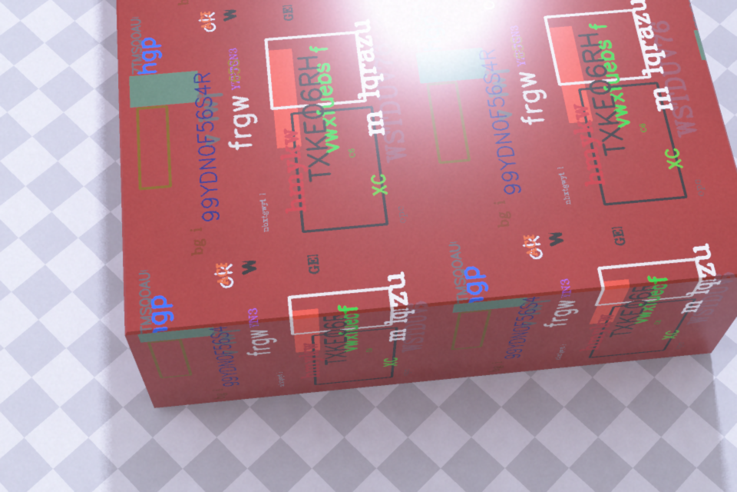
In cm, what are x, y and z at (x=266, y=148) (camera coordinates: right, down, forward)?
(-3.3, -3.1, 40.1)

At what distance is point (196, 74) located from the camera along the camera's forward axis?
41.4cm

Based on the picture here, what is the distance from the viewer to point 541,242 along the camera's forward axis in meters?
0.388

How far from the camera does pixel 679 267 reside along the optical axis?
385mm

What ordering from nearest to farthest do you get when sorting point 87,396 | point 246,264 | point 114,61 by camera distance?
point 246,264 → point 87,396 → point 114,61

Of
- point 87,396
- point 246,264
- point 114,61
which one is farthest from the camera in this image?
point 114,61

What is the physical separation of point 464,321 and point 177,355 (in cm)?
9.0

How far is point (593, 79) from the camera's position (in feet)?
1.364

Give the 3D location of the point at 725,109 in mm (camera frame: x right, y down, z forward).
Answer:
(140, -53, 490)

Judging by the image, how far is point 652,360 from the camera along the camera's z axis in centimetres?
44.2

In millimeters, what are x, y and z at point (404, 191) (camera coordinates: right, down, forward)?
(12, -17, 395)

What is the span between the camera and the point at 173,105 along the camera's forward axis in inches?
16.07

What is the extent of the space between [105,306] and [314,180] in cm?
10.2

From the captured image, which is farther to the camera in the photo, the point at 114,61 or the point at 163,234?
the point at 114,61

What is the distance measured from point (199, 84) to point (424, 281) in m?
0.102

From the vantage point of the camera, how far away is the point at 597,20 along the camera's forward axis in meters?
0.427

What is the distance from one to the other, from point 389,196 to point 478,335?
54 millimetres

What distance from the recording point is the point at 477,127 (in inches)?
16.00

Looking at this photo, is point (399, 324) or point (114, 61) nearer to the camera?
point (399, 324)

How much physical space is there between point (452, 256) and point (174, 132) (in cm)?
9.9

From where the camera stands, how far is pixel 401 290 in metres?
0.380

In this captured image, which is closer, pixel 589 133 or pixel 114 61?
pixel 589 133

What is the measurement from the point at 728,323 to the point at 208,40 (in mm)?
199
